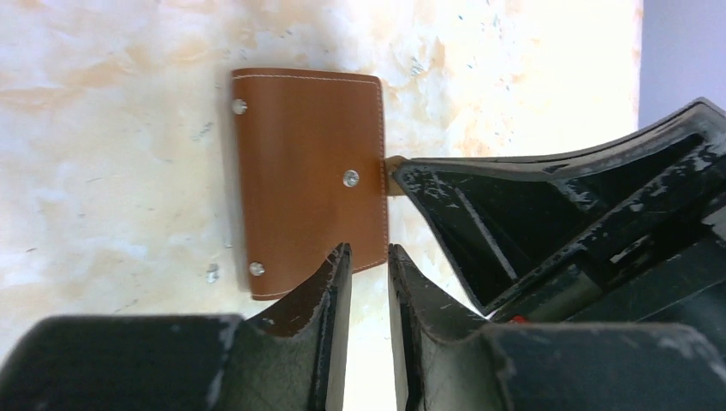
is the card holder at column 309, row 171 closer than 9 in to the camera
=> Yes
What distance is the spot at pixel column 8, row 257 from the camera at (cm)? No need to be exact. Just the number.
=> 13
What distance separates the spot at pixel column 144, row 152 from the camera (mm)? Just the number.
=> 149
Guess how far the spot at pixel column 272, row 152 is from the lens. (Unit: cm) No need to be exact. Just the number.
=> 17
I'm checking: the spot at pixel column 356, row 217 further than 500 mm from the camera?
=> No
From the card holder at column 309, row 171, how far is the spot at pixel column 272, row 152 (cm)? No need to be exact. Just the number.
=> 2
